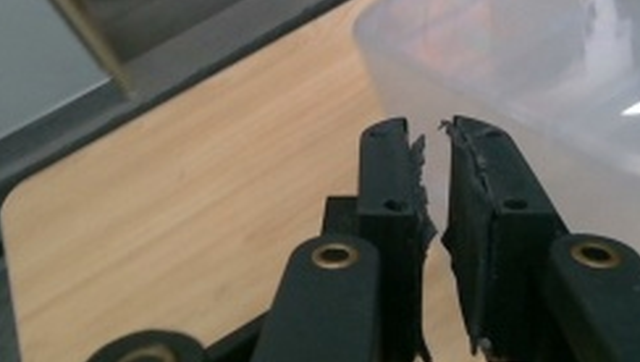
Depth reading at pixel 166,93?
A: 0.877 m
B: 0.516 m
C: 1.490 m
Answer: C
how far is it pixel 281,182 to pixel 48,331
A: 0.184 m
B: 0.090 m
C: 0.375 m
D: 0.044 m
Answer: A
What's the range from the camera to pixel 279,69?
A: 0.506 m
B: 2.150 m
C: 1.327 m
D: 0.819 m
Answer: A
